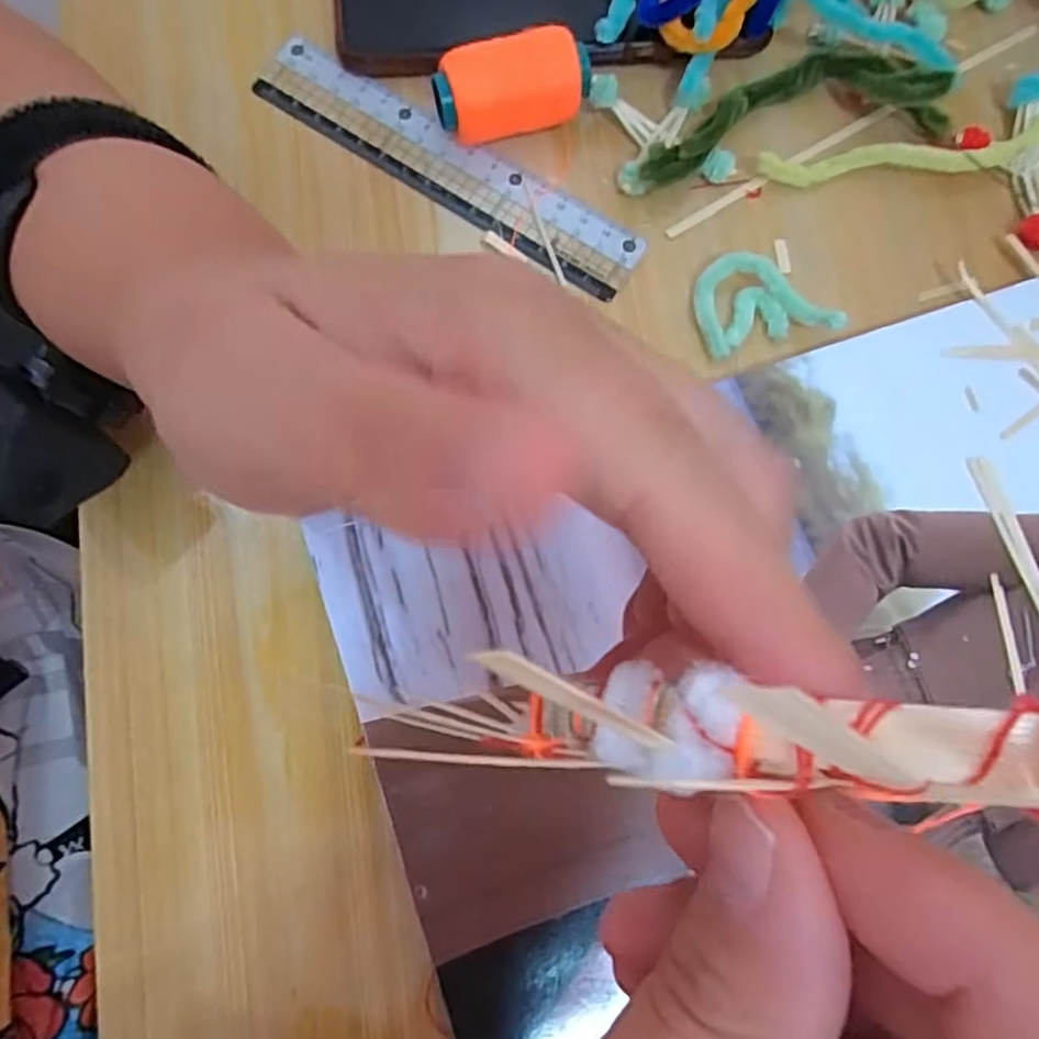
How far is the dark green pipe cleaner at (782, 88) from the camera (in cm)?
26.2
